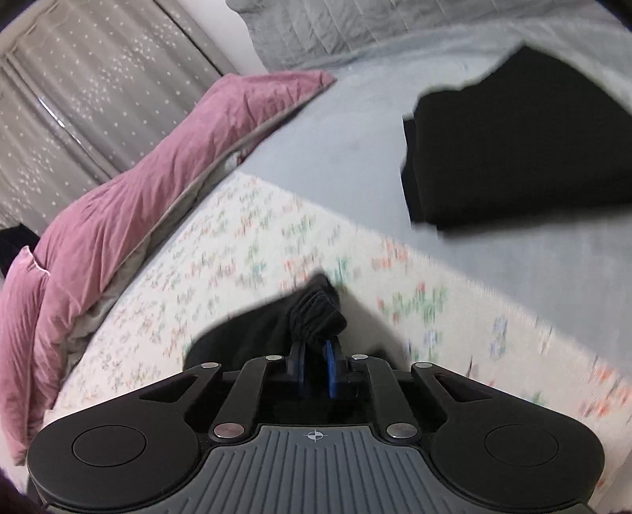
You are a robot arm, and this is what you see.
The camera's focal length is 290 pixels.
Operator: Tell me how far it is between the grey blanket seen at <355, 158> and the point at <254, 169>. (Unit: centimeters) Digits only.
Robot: 31
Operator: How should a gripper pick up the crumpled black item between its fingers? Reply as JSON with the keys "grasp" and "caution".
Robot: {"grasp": "Close the fingers on the raised, bunched-up part of the fabric", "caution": "Lift slowly and avoid pinching the floral cloth underneath"}
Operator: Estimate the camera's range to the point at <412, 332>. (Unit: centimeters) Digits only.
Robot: 20
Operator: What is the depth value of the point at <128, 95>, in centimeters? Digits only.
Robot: 170
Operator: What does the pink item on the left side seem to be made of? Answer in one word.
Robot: Fabric
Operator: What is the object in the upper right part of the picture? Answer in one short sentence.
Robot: It is a folded piece of black cloth.
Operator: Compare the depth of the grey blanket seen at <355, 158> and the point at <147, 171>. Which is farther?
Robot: point at <147, 171>
